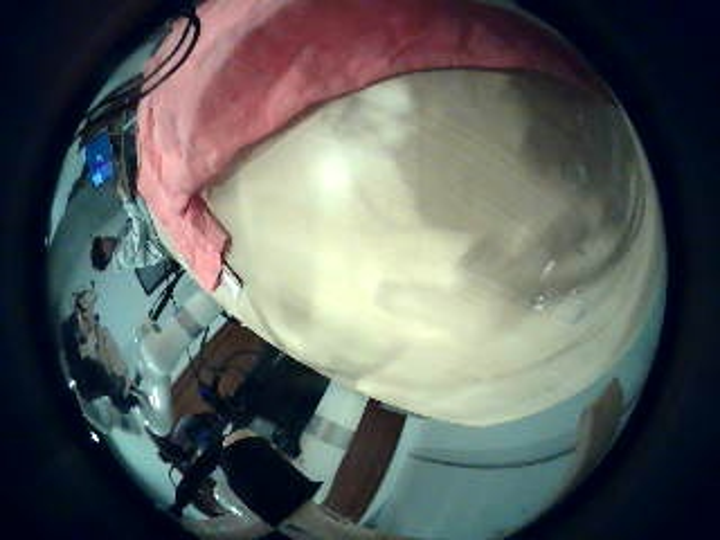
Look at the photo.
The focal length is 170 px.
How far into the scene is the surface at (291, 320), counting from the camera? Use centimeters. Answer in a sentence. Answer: The camera sees the surface at (291, 320) at a depth of 19.2 centimeters.
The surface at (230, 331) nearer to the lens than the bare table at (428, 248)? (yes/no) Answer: No
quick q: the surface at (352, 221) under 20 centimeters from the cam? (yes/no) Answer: Yes
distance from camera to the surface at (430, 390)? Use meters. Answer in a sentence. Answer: The range from the camera to the surface at (430, 390) is 0.173 meters.
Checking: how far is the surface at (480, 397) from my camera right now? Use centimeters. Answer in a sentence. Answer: The camera sees the surface at (480, 397) at a depth of 14.7 centimeters.
